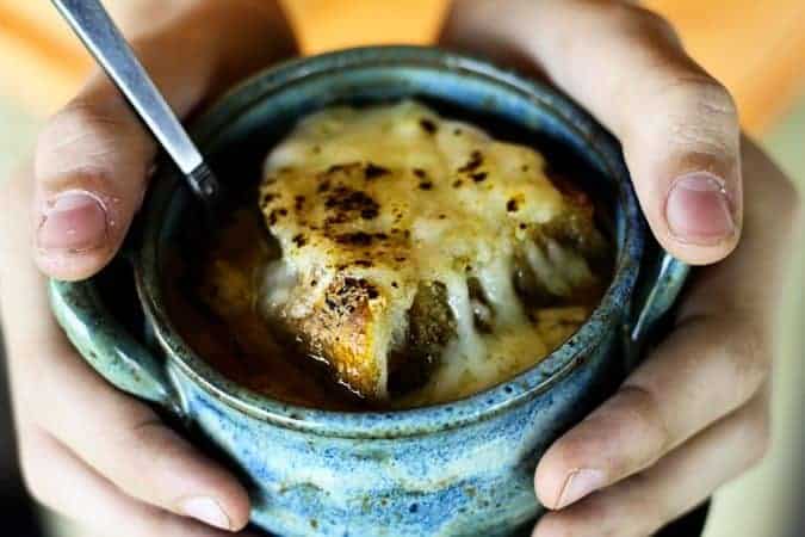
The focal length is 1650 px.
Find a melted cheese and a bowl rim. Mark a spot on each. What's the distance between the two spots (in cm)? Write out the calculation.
Melted cheese: at (413, 235), depth ≈ 37.3 cm
Bowl rim: at (418, 414), depth ≈ 33.4 cm
Difference in the image plane ≈ 3.7 cm
Depth difference = 37.3 - 33.4 = 3.9 cm
Distance = sqrt(difference in the image plane^2 + depth difference^2) = sqrt(3.7^2 + 3.9^2) = 5.4 cm
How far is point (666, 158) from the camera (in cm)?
36.4
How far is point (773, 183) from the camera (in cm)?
46.1
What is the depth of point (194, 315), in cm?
38.1
